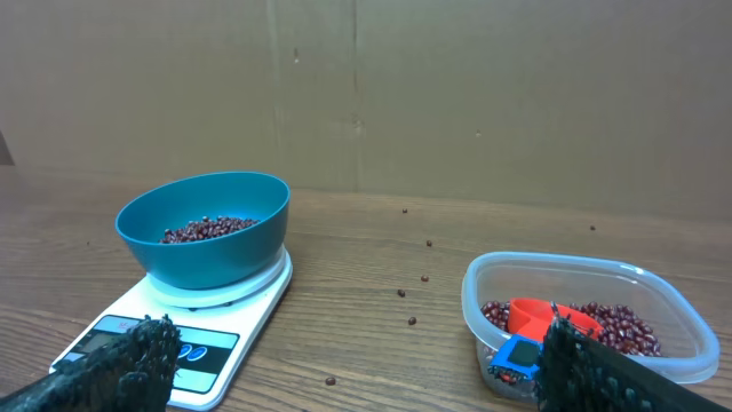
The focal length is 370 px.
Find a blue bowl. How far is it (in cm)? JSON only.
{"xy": [204, 263], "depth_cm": 31.9}
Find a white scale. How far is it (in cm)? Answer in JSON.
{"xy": [220, 316], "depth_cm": 33.9}
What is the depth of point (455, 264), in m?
0.45
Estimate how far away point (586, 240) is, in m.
0.49
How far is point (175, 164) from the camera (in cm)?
73.0
